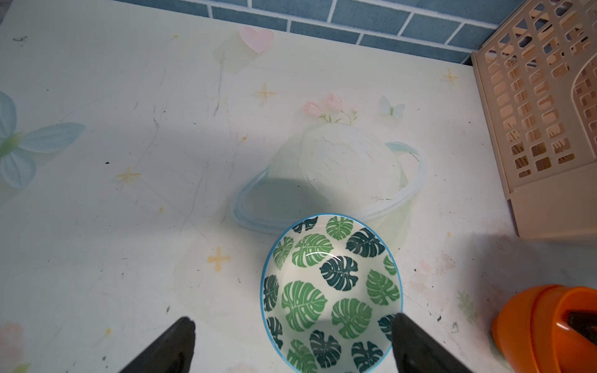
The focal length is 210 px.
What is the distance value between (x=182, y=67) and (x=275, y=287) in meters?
0.288

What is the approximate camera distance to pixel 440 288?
0.843 ft

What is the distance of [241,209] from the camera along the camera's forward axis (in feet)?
0.789

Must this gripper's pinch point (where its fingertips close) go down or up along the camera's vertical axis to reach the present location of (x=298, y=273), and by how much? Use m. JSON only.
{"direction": "down", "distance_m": 0.024}

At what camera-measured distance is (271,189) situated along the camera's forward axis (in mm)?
253

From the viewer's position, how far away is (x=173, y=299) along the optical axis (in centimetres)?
20.5

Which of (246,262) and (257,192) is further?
(257,192)

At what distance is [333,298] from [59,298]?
0.258 meters

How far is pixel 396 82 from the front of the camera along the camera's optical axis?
0.345 metres

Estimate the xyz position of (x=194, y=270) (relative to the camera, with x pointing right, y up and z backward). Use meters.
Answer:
(-0.101, -0.072, -0.216)

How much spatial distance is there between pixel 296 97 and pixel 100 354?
1.108ft

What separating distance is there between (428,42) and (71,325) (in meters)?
0.590

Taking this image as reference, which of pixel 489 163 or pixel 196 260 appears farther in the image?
pixel 489 163

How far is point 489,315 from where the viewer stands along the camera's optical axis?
0.849 feet

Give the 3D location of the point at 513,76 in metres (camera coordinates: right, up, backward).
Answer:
(0.341, 0.174, -0.323)

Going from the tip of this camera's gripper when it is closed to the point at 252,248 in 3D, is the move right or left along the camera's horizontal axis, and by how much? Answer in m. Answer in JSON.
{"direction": "left", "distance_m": 0.045}

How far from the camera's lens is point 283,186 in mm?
257

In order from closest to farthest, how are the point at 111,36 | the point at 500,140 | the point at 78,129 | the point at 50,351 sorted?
the point at 50,351, the point at 78,129, the point at 111,36, the point at 500,140

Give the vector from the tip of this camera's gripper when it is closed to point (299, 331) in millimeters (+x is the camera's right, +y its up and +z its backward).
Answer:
(6, -68, -100)

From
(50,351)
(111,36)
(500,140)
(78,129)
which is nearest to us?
(50,351)

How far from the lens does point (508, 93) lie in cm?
32.3

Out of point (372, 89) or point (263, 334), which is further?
point (372, 89)

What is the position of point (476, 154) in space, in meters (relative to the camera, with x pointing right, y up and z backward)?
(0.290, 0.063, -0.329)

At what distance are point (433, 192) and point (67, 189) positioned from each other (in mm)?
438

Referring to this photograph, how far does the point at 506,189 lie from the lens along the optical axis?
0.308m

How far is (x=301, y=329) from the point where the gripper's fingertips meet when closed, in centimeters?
12.5

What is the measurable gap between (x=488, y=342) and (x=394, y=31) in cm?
43.5
